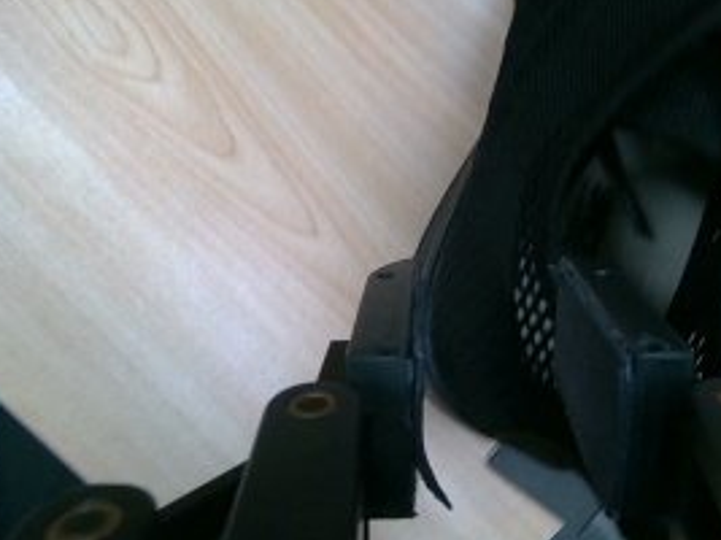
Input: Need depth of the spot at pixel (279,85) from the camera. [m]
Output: 0.210
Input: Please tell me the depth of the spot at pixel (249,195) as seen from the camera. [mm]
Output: 212
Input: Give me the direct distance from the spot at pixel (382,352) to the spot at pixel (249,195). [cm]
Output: 14.6
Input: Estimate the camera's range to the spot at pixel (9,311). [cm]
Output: 22.1
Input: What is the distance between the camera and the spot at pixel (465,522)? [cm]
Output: 21.3
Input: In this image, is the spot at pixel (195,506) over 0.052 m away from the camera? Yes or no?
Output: Yes
